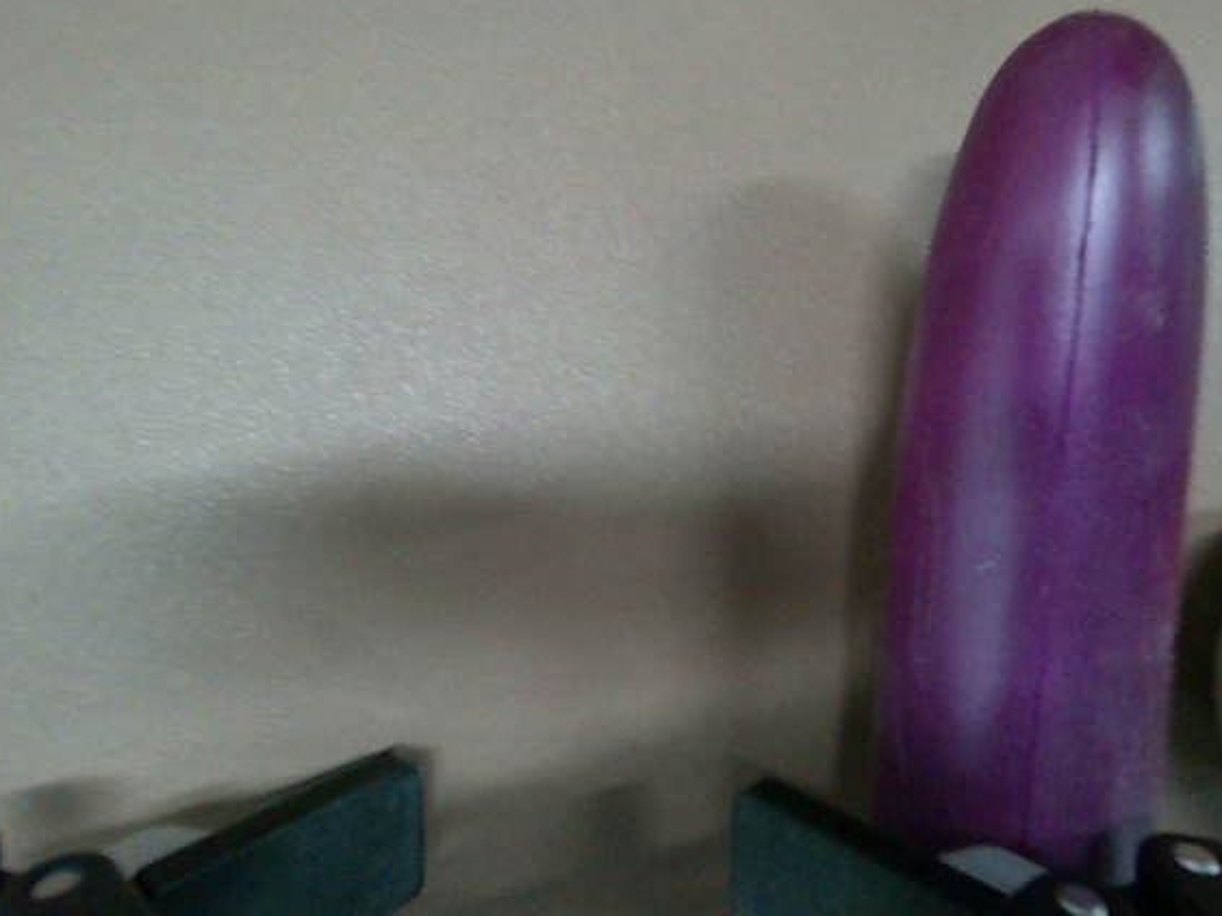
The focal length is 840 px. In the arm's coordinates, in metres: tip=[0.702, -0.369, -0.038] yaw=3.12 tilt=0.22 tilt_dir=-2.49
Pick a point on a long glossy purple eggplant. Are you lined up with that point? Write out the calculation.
Long glossy purple eggplant: pixel (1049, 415)
Going straight down, the gripper lands at: (589, 722)
Error right in the image: about 0.052 m
Error up in the image: about 0.057 m
Image right, in the arm's axes = (cos(yaw), sin(yaw)) = (cos(3.12), sin(3.12)) = (-1.000, 0.022)
Image up, in the arm's axes = (-sin(yaw), cos(yaw)) = (-0.022, -1.000)
Move = error right * image right + error up * image up = 0.052 * (-1.000, 0.022) + 0.057 * (-0.022, -1.000) = (-0.053, -0.056) m
Goal = tip + move = (0.702, -0.369) + (-0.053, -0.056) = (0.649, -0.425) m
Length of the move = sqrt((-0.053)^2 + (-0.056)^2) = 0.077 m
Lined up (within 0.02 m)? 0.077 >= 0.02, so no
